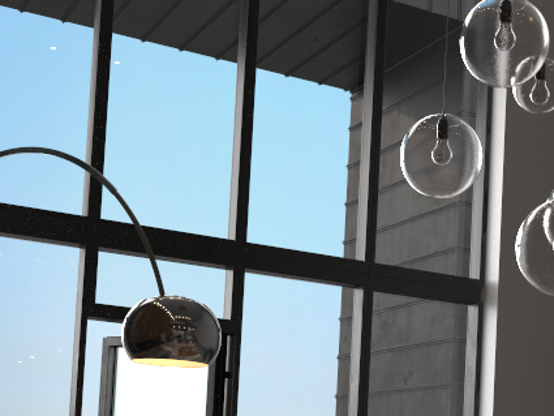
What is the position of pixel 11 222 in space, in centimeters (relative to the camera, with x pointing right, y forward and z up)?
(-138, 627, -9)

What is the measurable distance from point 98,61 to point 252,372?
192 centimetres

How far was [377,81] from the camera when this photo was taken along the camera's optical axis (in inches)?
290

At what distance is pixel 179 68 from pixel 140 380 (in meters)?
1.84

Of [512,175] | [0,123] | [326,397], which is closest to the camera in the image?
[0,123]

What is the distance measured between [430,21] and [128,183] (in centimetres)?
239

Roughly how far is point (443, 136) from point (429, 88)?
449 cm

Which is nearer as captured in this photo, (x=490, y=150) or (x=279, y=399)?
(x=279, y=399)

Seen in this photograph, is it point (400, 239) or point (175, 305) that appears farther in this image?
point (400, 239)

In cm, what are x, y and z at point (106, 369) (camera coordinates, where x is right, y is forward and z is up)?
(-104, 704, -98)

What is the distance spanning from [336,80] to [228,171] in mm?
975

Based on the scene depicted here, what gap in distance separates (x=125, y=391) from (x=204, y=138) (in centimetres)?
158

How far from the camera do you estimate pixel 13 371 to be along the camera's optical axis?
6.21 metres

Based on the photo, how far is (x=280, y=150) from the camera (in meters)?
7.13

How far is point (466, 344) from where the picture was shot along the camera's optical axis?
24.3ft

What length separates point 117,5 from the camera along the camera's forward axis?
22.6 ft

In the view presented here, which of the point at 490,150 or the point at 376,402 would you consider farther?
the point at 490,150

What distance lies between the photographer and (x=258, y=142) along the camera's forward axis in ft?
23.2

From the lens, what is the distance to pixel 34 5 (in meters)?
6.68

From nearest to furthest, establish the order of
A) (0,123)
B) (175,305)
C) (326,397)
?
(175,305), (0,123), (326,397)

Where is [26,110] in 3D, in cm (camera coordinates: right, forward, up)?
(-133, 654, 50)

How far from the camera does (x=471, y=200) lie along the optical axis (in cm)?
764

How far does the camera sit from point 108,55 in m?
6.68
